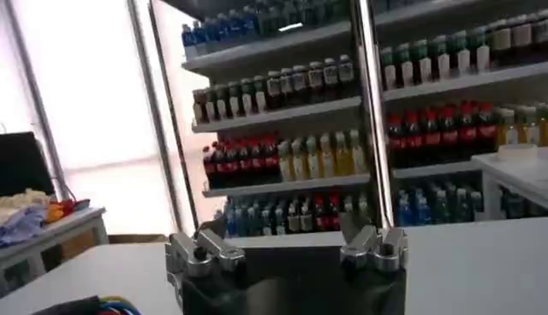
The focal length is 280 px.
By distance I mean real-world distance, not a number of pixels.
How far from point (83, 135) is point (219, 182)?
5.808ft

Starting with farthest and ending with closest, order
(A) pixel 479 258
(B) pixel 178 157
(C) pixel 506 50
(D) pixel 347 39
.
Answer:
(B) pixel 178 157, (D) pixel 347 39, (C) pixel 506 50, (A) pixel 479 258

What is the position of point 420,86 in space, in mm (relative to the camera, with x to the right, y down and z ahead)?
(623, -334, 1224)

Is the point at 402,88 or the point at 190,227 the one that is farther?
the point at 190,227

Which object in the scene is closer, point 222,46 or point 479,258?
point 479,258

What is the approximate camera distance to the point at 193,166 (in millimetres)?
2308

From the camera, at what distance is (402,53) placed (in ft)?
4.109

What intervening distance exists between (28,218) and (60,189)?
2.035 meters

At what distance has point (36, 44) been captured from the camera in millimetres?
2469

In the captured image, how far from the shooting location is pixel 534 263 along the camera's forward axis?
423mm

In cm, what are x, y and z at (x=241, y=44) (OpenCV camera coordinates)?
(-19.0, -62.2, 147.9)

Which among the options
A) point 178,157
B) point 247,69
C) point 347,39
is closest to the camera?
point 347,39

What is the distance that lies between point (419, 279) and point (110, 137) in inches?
105.36

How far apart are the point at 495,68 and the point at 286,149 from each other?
98.1cm

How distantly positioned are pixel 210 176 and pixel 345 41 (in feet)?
3.311

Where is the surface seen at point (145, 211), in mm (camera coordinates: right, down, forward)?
(-1189, 438, 2539)

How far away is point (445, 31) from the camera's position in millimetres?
1398

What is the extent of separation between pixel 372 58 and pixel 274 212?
0.891 m

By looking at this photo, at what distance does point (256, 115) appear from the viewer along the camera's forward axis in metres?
1.453

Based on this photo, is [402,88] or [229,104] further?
[229,104]

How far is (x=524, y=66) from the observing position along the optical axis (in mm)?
1113

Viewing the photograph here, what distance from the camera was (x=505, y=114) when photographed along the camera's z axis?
1.170m

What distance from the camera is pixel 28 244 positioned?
1.026m
